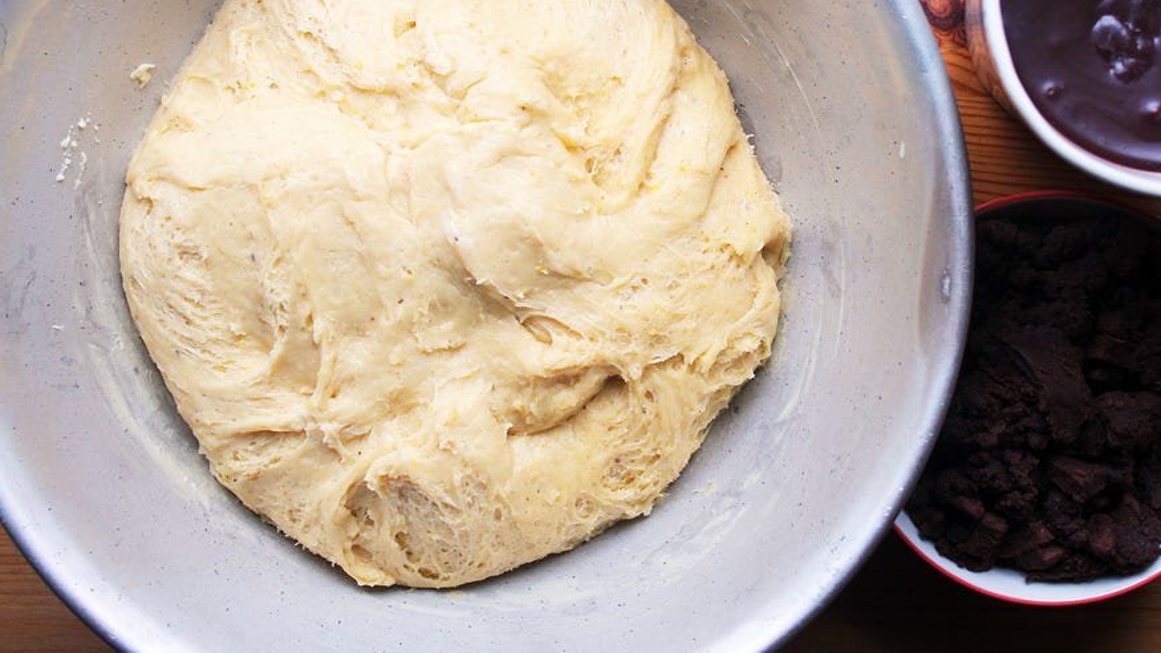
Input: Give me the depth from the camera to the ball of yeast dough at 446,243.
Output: 49.2 centimeters
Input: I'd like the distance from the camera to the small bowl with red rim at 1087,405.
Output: 51.2 centimeters
